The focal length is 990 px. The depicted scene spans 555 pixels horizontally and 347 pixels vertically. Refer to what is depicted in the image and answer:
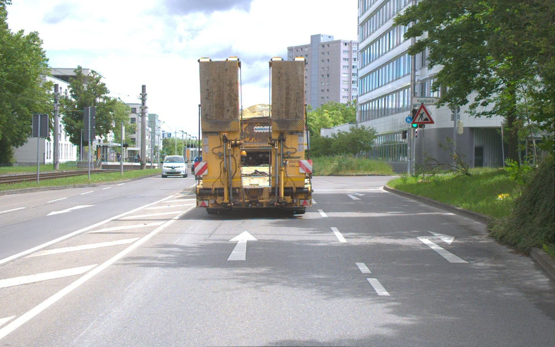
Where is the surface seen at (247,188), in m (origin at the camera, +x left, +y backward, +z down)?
(0.60, -21.27, 0.39)

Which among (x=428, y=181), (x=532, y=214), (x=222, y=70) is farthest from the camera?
(x=428, y=181)

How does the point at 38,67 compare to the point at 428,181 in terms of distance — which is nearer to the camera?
the point at 428,181

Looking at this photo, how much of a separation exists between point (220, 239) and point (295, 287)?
5.64 m

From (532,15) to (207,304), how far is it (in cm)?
701

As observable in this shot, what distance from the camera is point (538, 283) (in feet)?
37.7

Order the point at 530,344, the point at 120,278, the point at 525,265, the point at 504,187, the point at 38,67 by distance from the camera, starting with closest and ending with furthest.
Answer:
1. the point at 530,344
2. the point at 120,278
3. the point at 525,265
4. the point at 504,187
5. the point at 38,67

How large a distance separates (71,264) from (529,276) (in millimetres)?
5777

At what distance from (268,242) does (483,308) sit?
6433 mm

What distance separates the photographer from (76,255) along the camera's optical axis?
13.9m

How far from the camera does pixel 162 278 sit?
1147cm

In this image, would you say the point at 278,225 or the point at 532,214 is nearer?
the point at 532,214

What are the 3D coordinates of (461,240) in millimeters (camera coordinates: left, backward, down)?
(-3084, -16404, 1165)

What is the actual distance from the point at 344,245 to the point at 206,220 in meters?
5.43

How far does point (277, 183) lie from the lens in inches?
840

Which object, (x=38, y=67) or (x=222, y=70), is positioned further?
(x=38, y=67)

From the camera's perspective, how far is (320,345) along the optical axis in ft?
25.7

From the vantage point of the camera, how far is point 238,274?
38.9 feet

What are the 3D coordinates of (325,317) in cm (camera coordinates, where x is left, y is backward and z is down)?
(-46, -903, 134)

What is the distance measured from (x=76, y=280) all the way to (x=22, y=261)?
2204 millimetres

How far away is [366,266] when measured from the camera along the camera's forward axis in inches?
499

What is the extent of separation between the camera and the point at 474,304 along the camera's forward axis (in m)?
9.90

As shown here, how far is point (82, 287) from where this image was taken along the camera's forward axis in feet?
34.9
